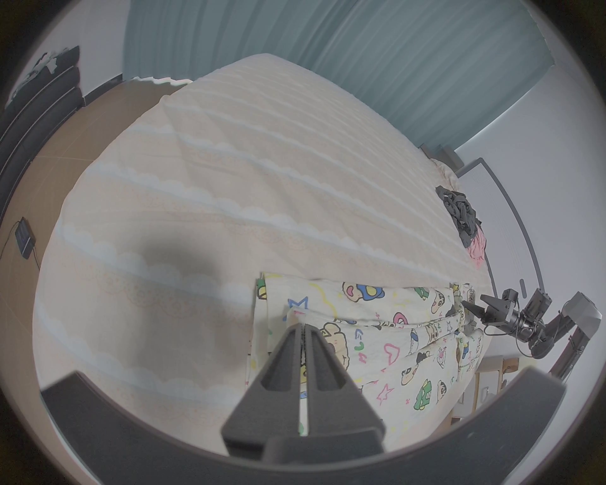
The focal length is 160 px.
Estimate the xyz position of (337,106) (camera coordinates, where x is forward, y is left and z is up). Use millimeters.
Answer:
(458, -123, 469)

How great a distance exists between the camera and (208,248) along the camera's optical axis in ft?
0.412

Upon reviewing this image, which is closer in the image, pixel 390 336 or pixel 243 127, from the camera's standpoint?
pixel 390 336

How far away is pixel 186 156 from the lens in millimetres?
146

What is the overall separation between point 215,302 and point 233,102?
323 millimetres

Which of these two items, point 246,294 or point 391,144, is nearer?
point 246,294

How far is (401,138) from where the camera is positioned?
81.8 cm

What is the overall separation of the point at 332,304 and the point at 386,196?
266mm

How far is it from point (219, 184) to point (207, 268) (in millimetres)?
88

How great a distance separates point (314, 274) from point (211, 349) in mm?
110

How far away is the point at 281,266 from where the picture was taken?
0.149 m

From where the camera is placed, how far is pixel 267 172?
7.43 inches

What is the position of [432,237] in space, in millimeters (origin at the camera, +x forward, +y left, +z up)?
(361, -344, 14)

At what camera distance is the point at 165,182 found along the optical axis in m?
0.126

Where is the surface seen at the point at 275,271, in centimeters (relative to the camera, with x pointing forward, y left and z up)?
(14.4, 2.4, -2.5)

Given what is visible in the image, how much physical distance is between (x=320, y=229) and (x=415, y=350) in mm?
180

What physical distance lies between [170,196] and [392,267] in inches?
11.19

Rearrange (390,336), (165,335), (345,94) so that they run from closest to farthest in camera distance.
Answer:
1. (165,335)
2. (390,336)
3. (345,94)

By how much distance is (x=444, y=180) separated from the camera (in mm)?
1042

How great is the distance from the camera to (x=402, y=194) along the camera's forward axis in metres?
0.360

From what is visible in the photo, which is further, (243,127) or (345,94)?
(345,94)

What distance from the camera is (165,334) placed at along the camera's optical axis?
0.084 meters

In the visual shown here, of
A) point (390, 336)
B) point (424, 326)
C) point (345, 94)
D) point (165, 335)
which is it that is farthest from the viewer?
point (345, 94)
